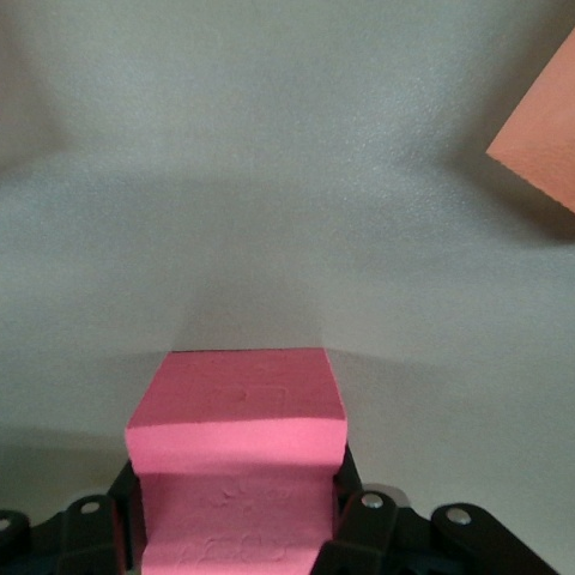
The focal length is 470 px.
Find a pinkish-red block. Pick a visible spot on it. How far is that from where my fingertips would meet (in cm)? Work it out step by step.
Where the fingertips would meet: at (243, 458), depth: about 16.4 cm
Pinkish-red block: at (237, 434), depth: about 12.1 cm
Ahead = object depth - fingertip depth = 12.1 - 16.4 = -4.3 cm
Right of the fingertips: about 0.1 cm
Down from the fingertips: about -2.2 cm
Total distance = sqrt(ahead^2 + right^2 + down^2) = sqrt((-4.3)^2 + 0.1^2 + (-2.2)^2) = 4.8 cm
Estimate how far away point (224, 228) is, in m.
0.171
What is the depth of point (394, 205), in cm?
16.8
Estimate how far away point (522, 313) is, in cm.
17.6
